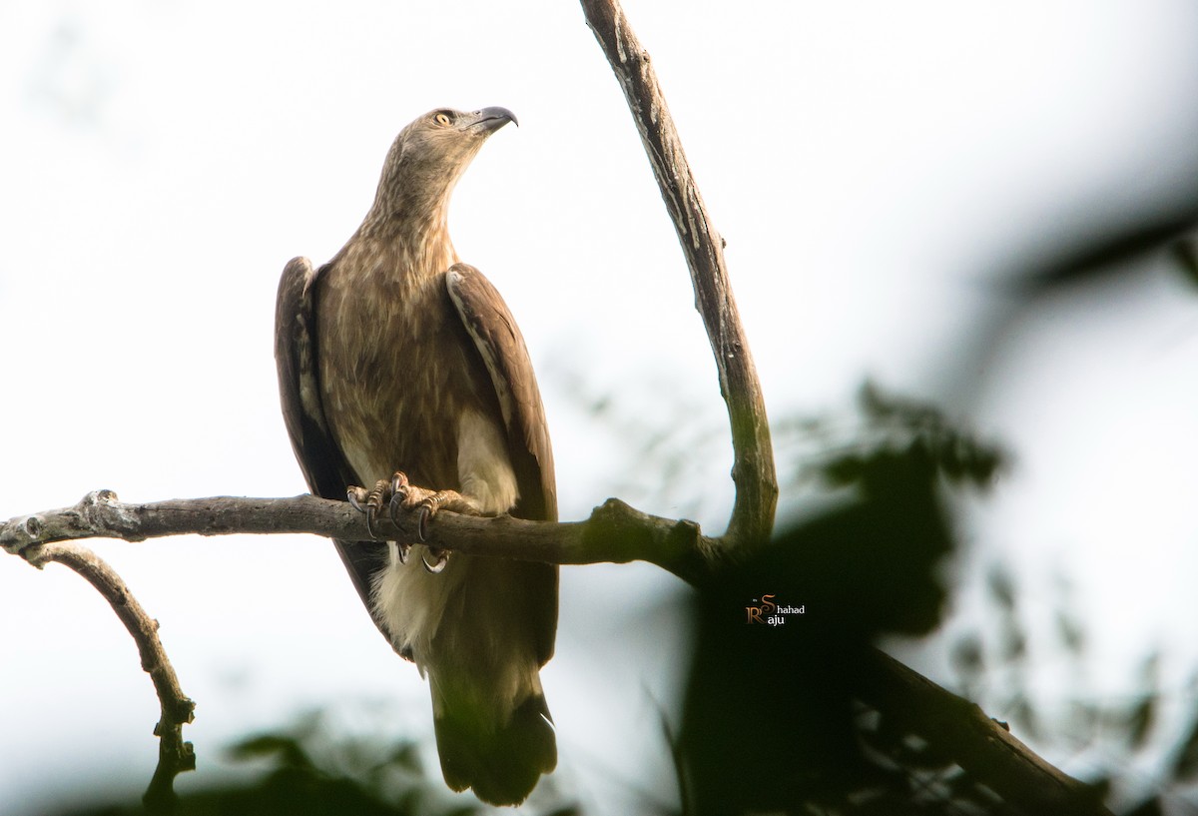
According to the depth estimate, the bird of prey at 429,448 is 1.52 meters from the camera.
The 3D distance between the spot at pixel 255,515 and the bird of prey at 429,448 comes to 0.22 meters.
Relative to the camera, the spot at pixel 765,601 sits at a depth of 0.66 meters.
